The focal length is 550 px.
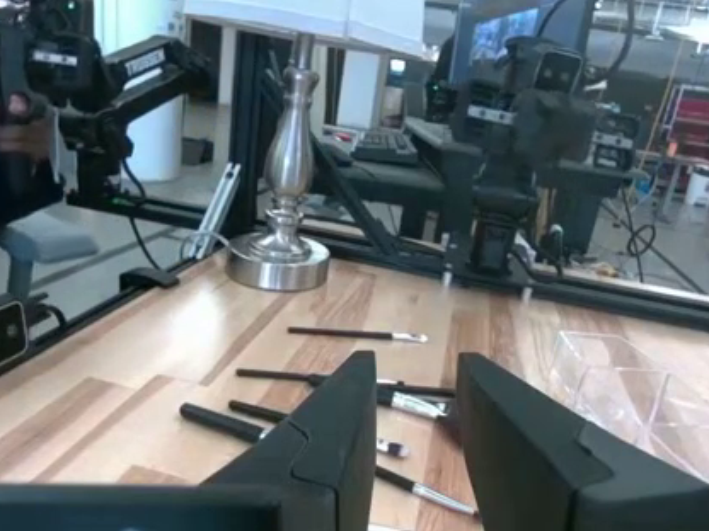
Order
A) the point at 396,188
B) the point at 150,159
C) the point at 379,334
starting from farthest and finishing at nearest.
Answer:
the point at 150,159, the point at 396,188, the point at 379,334

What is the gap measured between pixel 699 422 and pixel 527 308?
0.248 metres

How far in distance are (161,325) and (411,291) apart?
30.8 cm

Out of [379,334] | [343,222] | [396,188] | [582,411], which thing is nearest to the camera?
[582,411]

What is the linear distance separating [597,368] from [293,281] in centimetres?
34.1

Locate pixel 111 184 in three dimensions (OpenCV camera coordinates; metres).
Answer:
(-0.376, -0.125, 0.863)

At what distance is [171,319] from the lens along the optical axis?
533 mm

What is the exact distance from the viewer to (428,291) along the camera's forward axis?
2.302ft

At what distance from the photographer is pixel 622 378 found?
543 mm

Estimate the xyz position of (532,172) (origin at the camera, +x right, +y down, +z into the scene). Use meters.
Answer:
(0.225, -0.117, 0.695)

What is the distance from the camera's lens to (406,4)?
55.4 cm

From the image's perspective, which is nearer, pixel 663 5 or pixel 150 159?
pixel 150 159

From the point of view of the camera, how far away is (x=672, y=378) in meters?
0.559

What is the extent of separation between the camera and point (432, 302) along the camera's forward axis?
0.670 metres

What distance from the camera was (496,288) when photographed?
2.419 feet

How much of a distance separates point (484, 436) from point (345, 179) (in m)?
0.704

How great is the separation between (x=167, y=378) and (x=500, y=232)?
47.1 centimetres

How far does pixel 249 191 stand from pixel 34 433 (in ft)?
1.580

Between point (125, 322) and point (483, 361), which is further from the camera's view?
point (125, 322)

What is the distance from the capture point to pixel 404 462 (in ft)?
1.238

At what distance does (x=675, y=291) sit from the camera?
0.797 meters

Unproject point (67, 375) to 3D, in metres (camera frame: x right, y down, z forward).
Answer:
(-0.218, 0.084, 0.421)

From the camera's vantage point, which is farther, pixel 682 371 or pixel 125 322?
pixel 682 371
